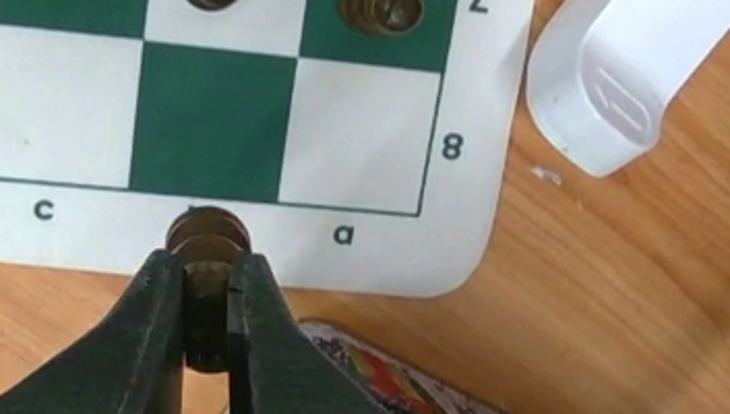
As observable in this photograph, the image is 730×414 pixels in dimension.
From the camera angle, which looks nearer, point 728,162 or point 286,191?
point 286,191

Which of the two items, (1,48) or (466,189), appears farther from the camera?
(466,189)

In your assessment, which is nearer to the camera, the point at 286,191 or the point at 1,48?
the point at 1,48

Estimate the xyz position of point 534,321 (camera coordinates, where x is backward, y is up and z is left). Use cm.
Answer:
(-25.1, -3.1, -4.5)

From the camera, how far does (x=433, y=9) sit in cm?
21.8

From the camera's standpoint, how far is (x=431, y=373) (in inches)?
9.77

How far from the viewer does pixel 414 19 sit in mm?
191

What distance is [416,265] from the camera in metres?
0.24

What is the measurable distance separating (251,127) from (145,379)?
5.20 inches

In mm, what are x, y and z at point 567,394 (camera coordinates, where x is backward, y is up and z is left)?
(-261, -52, -55)

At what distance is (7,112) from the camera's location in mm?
199

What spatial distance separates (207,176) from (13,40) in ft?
0.18

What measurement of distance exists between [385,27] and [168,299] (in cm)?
9.7

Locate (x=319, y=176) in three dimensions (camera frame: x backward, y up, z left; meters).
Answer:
(-0.223, 0.008, 0.012)

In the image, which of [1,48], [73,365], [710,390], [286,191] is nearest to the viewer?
[73,365]

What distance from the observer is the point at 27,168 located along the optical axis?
0.20 meters

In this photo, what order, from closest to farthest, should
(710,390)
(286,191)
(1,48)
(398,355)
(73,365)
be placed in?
(73,365) → (1,48) → (286,191) → (398,355) → (710,390)

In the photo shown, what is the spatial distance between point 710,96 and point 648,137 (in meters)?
0.04

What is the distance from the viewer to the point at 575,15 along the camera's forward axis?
0.709 feet

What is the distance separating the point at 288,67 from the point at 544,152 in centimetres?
7.2

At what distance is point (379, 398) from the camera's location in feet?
0.70

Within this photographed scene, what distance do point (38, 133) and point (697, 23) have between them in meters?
0.16

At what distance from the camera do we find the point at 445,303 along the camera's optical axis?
243mm
